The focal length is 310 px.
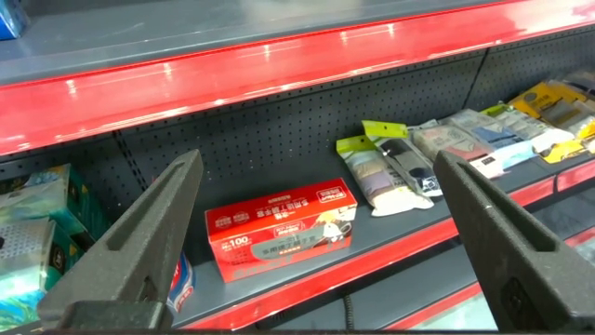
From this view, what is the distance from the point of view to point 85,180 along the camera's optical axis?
58.0 centimetres

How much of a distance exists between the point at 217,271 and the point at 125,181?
274 mm

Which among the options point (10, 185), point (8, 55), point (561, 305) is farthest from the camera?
point (10, 185)

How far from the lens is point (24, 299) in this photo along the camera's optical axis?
0.338 meters

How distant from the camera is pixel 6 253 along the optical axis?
362 mm

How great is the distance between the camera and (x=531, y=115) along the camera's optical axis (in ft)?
2.747

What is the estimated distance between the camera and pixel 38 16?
283mm

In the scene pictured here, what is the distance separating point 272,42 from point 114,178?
528mm

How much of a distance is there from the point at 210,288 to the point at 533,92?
1013 millimetres

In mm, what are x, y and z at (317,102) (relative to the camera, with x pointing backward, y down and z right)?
(-690, -153, 42)

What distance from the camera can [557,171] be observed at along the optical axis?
0.719 metres

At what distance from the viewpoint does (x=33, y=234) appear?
387 millimetres

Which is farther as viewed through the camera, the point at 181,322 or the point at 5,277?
the point at 181,322

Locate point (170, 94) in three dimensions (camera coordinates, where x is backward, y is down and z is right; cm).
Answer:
(-21.9, -5.5, -9.4)

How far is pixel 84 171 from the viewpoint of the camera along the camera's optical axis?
569 mm

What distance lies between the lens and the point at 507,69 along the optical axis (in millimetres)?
846

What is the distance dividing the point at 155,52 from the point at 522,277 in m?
0.230

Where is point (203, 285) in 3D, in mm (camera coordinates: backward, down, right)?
(-527, 203, -169)

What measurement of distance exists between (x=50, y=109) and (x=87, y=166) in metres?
0.442

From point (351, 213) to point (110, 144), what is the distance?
18.23 inches

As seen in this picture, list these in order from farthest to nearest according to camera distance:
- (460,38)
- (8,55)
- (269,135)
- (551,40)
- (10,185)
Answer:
(551,40)
(269,135)
(10,185)
(460,38)
(8,55)

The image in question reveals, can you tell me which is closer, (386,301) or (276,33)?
(276,33)

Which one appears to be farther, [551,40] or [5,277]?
[551,40]
